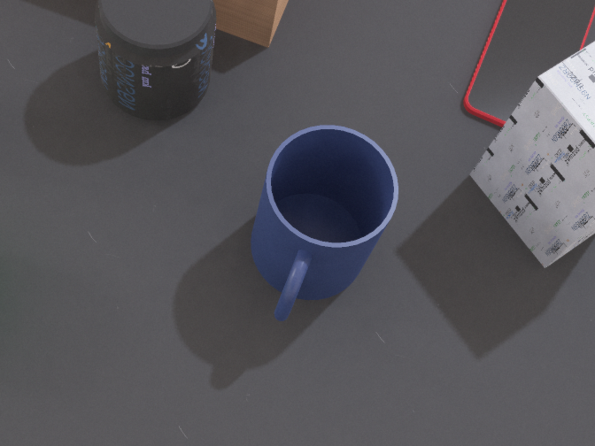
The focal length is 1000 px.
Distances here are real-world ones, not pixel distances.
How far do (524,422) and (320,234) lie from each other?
20.1 cm

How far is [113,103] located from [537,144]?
320 mm

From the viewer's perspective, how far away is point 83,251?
0.722m

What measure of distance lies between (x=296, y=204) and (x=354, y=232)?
0.049 metres

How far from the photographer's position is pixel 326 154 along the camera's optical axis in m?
0.696

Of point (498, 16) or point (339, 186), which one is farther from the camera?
point (498, 16)

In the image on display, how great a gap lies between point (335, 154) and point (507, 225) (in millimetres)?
167

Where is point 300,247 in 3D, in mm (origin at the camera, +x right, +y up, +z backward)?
(2, -16, -642)

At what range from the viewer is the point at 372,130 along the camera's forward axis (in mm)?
791

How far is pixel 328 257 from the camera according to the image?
2.123 feet

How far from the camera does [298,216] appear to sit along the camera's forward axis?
2.462 ft

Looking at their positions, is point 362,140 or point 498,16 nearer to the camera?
point 362,140

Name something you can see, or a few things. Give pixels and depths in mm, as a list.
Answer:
- box (578,150): 652 mm
- mug (323,205): 756 mm

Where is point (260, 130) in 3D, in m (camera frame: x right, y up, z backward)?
(-0.029, 0.072, -0.778)

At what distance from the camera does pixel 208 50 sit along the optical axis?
0.715 metres

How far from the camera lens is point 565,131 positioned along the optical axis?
65.3 centimetres

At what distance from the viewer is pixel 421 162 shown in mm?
786

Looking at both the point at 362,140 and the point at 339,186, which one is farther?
the point at 339,186
